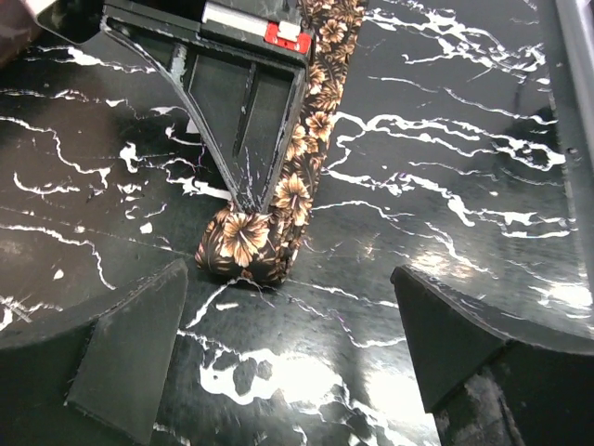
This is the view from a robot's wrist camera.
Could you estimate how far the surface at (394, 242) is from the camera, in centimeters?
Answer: 21.4 centimeters or so.
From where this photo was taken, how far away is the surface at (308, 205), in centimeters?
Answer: The surface at (308, 205) sits about 21.5 centimeters away.
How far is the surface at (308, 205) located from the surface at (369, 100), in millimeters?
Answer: approx 107 millimeters
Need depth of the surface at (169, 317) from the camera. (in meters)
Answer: It's roughly 0.128 meters from the lens.
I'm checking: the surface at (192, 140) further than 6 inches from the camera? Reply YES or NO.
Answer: YES
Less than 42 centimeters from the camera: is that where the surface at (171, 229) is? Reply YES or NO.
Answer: YES
